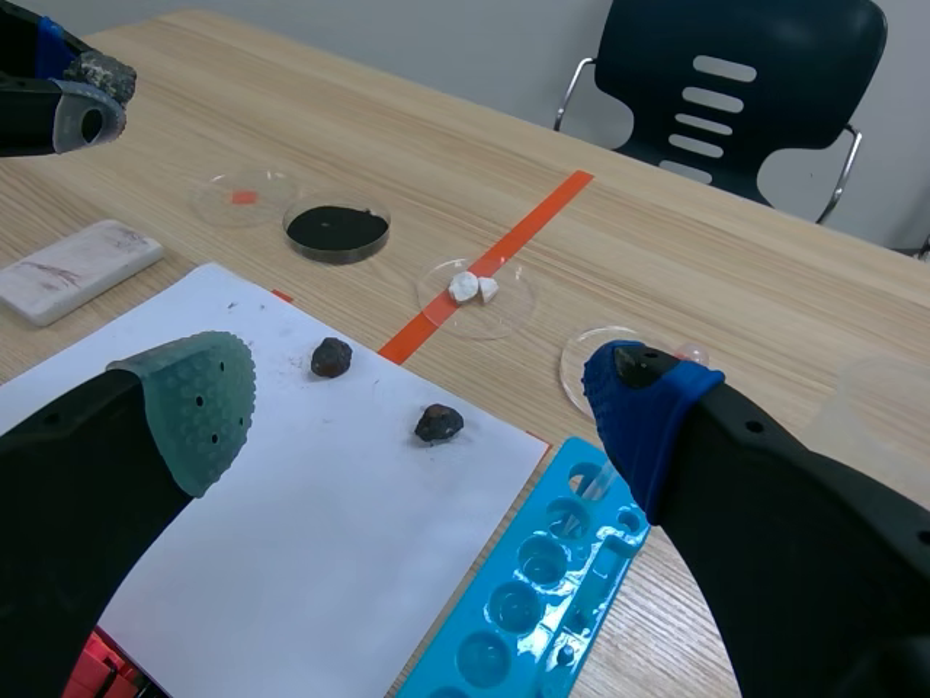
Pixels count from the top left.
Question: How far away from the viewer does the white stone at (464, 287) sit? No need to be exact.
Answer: Around 43 centimetres

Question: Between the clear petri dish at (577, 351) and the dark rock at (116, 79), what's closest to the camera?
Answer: The dark rock

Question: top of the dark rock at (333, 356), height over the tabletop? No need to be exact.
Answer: Around 2 centimetres

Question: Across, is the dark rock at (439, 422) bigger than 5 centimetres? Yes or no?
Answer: No

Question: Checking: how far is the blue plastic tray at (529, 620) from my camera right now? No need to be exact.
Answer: Around 25 centimetres

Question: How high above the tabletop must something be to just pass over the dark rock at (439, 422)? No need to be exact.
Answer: Around 2 centimetres

